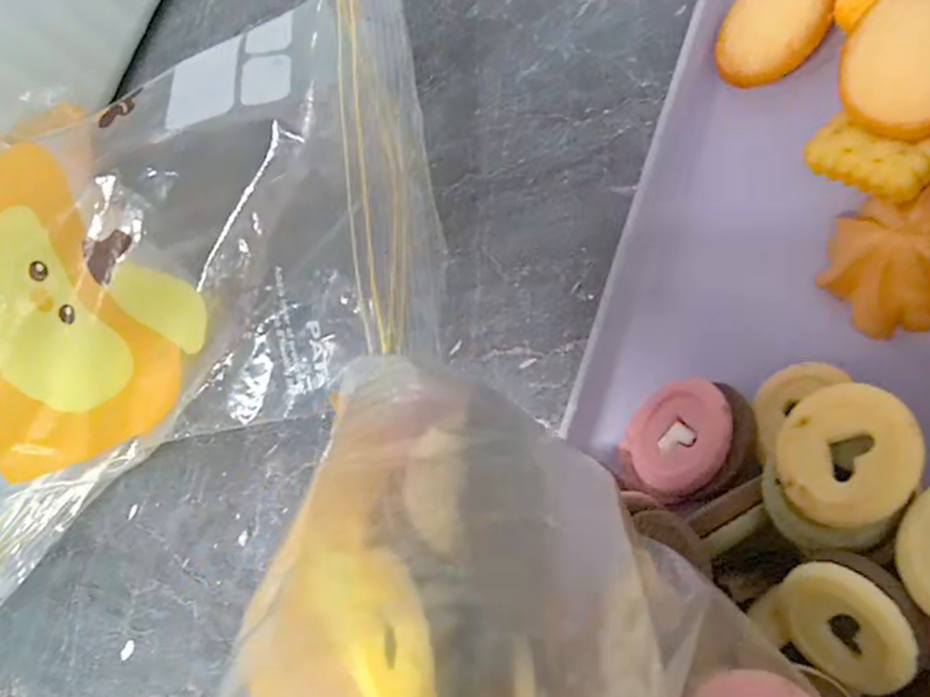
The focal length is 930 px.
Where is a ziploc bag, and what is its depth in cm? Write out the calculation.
Location: (171, 252)
Edges: (73, 107), (263, 422)
Span in the image = sqrt((263 - 73)^2 + (422 - 107)^2) = 368 px
Actual span ≈ 14.9 cm
Distance = focal length * actual span / span in the image = 930 * 14.9 / 368 = 37.7 cm
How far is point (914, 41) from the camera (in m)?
0.24
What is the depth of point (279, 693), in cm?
9.5
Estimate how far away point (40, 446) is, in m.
0.39
